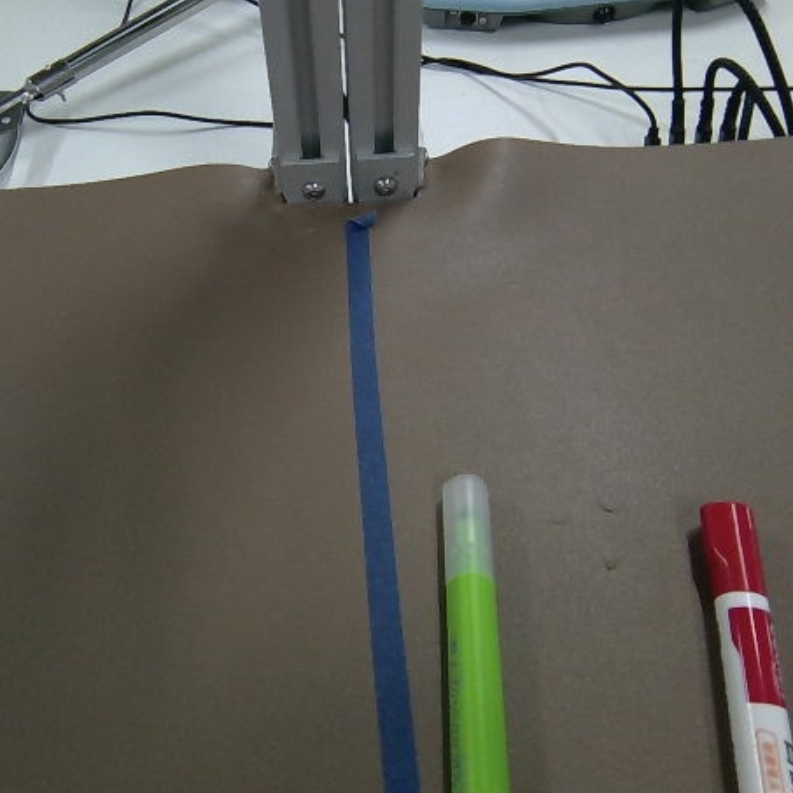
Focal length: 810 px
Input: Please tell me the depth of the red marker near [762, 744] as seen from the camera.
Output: 0.220 metres from the camera.
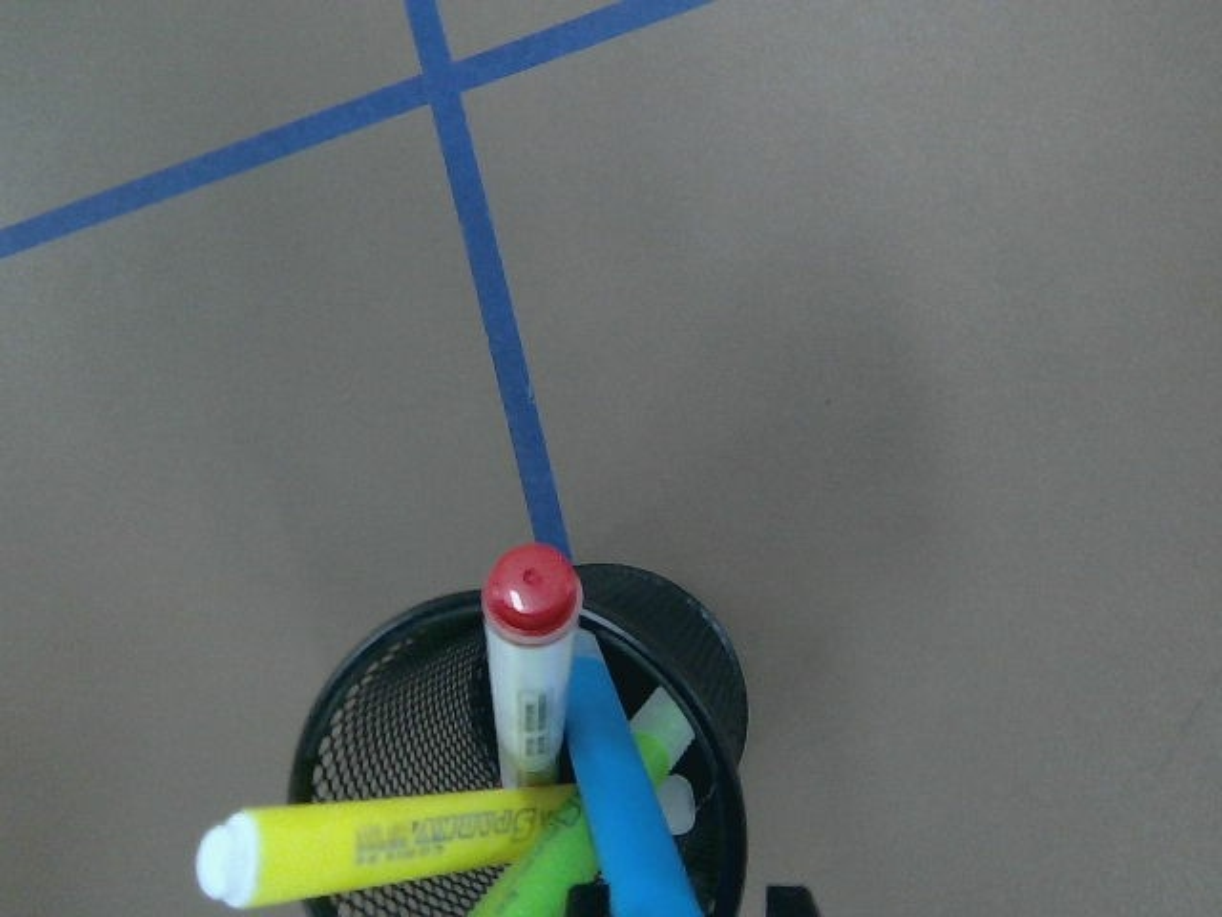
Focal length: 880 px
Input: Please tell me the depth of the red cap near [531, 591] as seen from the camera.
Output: 0.136 metres from the camera.
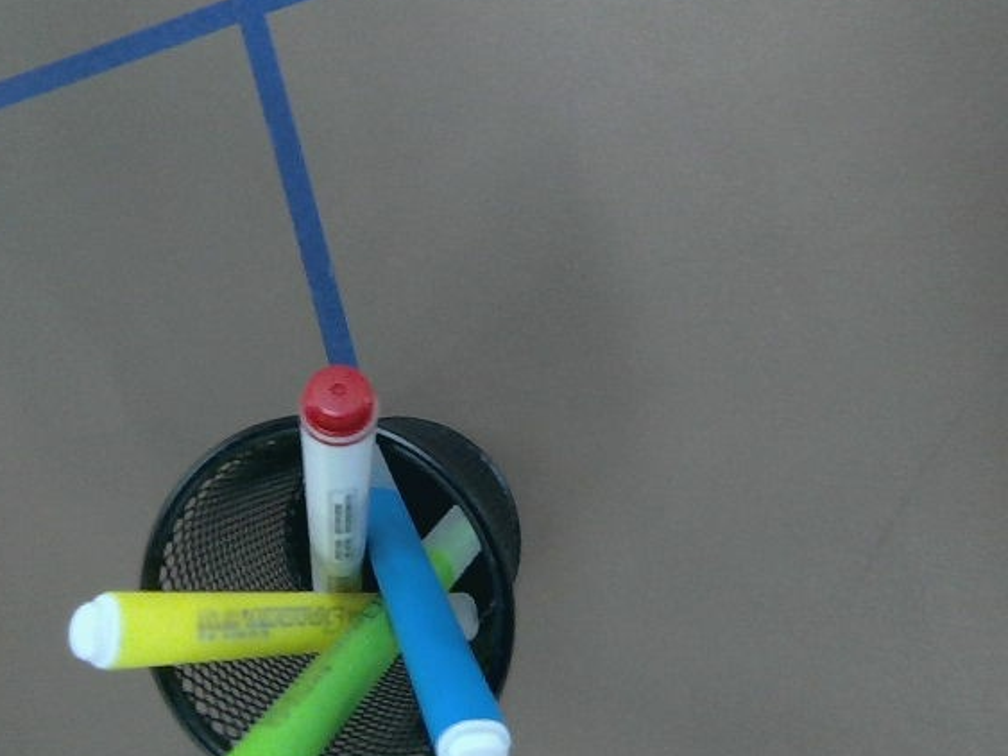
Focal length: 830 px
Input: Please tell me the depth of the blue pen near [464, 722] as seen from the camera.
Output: 0.163 metres from the camera.
